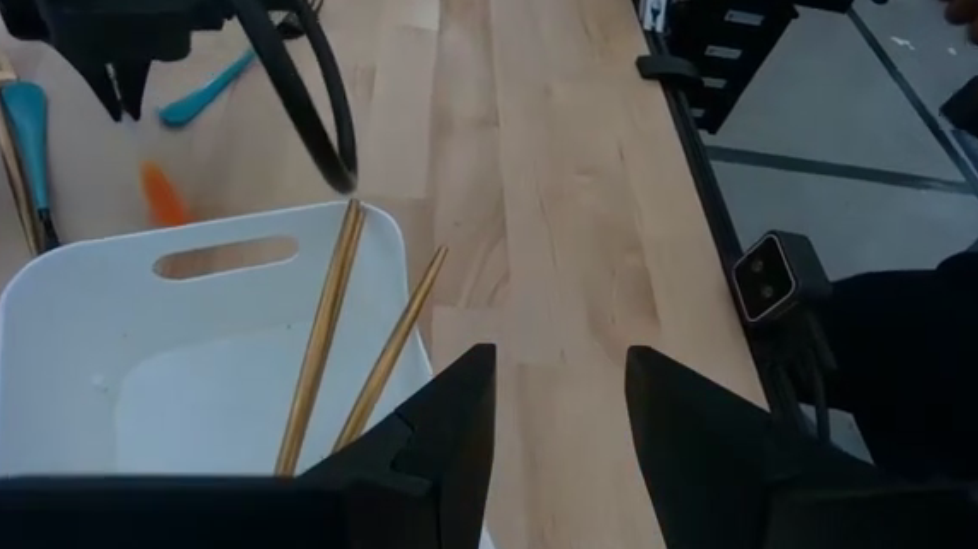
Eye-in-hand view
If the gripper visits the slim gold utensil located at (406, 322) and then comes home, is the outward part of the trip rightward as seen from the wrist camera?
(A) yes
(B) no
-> B
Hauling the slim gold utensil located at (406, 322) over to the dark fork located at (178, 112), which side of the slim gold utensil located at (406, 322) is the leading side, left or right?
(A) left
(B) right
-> A
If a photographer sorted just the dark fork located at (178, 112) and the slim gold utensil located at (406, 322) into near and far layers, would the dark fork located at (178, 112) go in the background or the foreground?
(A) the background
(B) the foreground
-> A
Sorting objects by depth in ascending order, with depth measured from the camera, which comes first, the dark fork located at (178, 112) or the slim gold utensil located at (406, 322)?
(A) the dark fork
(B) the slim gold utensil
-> B
